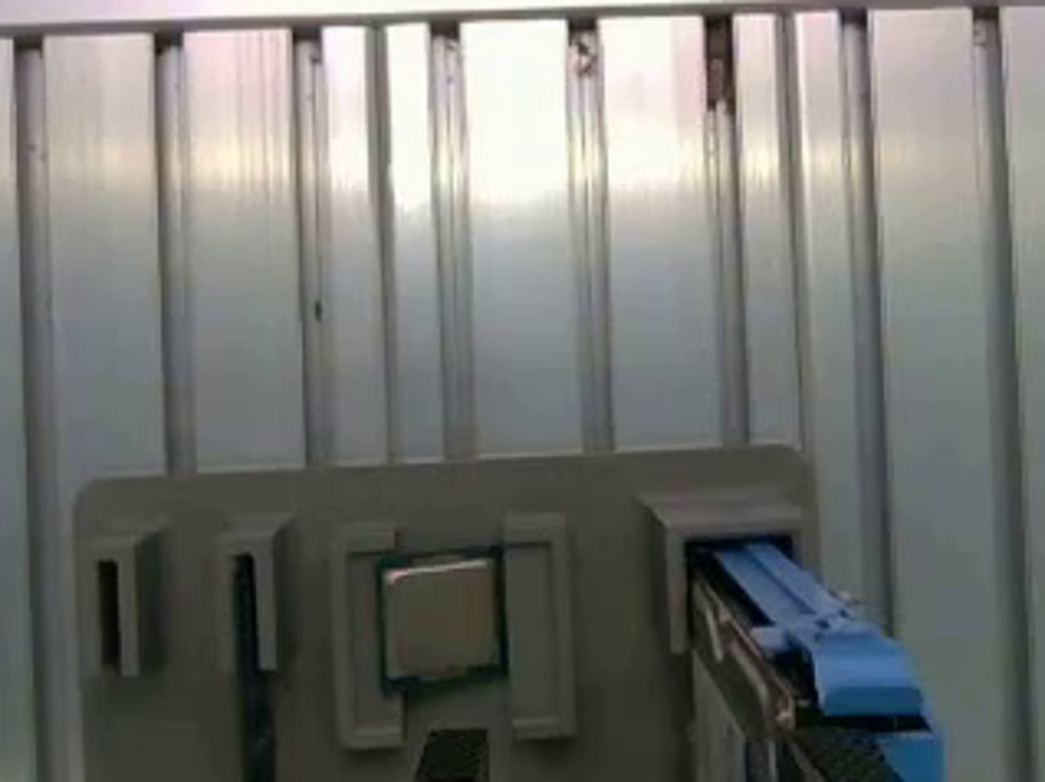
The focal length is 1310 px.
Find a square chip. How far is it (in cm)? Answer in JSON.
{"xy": [441, 619], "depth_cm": 35.8}
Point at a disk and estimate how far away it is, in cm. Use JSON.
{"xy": [813, 645], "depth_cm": 22.9}
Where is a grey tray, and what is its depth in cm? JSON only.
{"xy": [504, 484], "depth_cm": 36.8}
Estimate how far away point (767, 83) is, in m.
0.384
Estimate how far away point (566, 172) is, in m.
0.382
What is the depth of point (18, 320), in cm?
37.4
